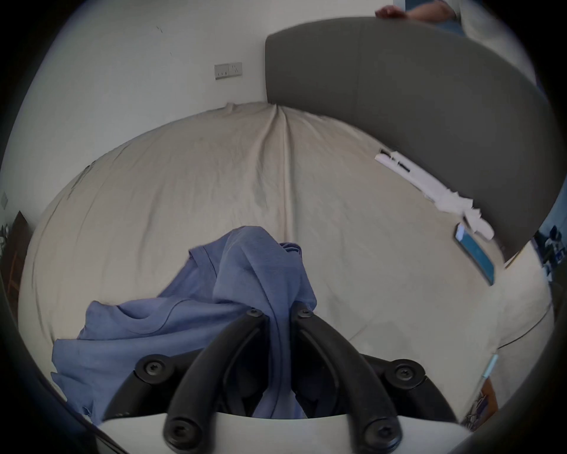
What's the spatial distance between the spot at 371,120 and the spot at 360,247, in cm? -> approx. 51.2 cm
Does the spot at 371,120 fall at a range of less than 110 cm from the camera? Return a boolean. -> true
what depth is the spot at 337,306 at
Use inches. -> approx. 6.5 in
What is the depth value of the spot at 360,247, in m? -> approx. 0.215 m
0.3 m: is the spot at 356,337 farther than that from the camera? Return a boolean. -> false
